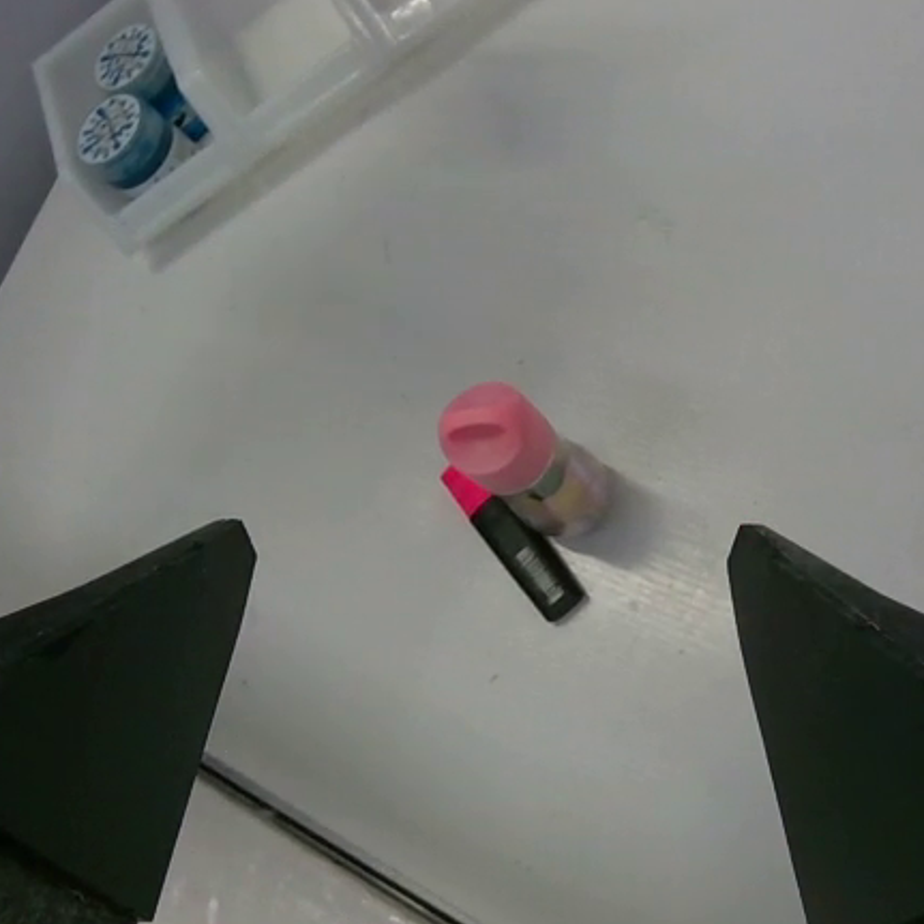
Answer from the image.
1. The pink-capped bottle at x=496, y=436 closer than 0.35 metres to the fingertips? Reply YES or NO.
YES
